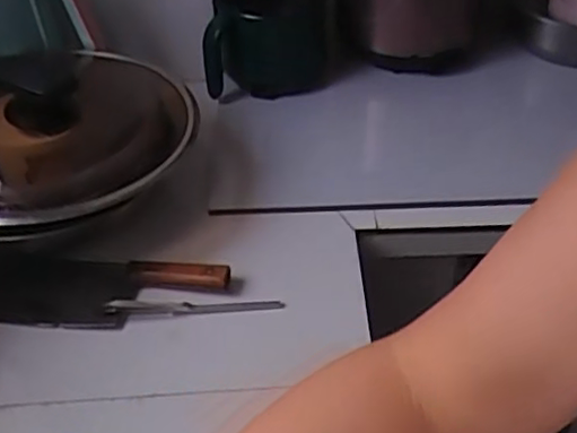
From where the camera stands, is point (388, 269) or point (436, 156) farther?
point (436, 156)

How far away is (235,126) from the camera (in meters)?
1.058

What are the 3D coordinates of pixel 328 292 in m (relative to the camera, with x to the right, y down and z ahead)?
(0.046, 0.086, 0.786)

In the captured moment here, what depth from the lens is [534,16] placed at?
1.093 m

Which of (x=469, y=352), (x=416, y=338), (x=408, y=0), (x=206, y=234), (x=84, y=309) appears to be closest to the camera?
(x=469, y=352)

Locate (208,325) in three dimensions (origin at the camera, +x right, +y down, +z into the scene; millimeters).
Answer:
(-85, 117, 761)

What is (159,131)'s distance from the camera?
2.838 feet

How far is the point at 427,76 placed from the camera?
1.080 m

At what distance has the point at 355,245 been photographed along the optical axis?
0.845 meters

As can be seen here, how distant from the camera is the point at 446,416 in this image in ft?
1.009

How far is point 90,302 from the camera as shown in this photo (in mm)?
770

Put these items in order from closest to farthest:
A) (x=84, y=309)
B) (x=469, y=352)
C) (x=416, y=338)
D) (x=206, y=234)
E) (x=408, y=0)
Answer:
(x=469, y=352) → (x=416, y=338) → (x=84, y=309) → (x=206, y=234) → (x=408, y=0)

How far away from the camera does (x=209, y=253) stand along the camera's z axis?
832 millimetres

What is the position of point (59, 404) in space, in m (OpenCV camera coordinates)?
(-0.221, 0.183, 0.703)

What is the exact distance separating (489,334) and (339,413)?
0.088m

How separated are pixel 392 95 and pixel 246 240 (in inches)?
15.01

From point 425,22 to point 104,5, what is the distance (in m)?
0.521

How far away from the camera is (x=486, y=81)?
3.575 feet

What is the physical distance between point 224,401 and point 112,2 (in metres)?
0.716

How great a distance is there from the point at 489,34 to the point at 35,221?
2.498 feet

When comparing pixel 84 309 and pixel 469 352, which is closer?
pixel 469 352

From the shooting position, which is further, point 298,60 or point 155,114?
point 298,60

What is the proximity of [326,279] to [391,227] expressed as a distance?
0.123 metres
